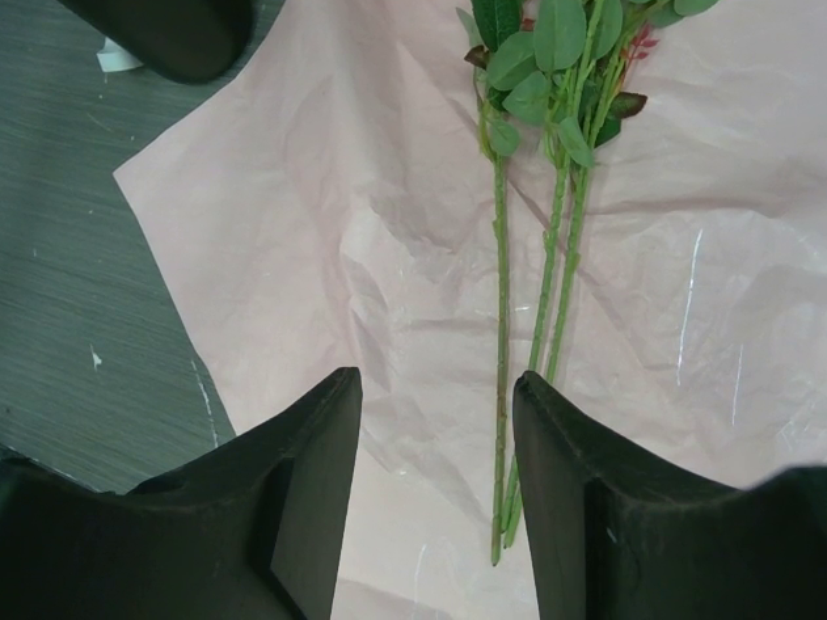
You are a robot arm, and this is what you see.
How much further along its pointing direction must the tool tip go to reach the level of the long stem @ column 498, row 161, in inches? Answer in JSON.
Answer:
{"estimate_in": 8.9}
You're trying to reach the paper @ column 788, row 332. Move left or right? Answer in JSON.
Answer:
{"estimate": "right"}
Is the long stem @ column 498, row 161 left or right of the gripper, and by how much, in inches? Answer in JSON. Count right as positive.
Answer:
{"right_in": 1.5}
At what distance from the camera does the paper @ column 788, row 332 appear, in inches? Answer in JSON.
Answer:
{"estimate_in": 12.6}
